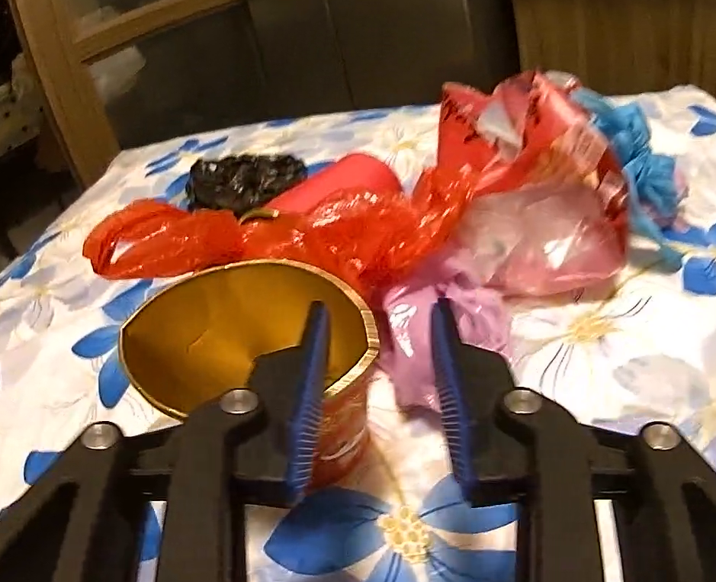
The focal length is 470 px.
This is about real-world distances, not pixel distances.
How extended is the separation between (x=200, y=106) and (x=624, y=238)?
1332 mm

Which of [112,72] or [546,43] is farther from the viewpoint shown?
[112,72]

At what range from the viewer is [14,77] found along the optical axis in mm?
1123

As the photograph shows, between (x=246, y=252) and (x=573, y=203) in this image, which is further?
(x=573, y=203)

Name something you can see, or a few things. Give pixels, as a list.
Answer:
- red cup (249,349)

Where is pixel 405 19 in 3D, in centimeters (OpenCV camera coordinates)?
(9.1, -52.8, 79.6)

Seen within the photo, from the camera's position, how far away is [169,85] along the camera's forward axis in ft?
3.800

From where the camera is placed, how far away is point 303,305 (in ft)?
0.498

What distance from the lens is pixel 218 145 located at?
500 mm

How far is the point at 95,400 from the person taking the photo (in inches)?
8.98

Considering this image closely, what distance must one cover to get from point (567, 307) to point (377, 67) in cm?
87.0

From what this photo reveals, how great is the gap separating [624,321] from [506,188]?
8.7 centimetres

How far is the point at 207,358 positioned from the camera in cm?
16.0

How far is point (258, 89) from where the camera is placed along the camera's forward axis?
1312 mm

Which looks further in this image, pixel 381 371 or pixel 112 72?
pixel 112 72

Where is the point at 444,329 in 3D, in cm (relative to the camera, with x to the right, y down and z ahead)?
(2.0, 0.9, 10.9)

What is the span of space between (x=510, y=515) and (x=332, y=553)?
0.067 metres

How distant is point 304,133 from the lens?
46.2 centimetres
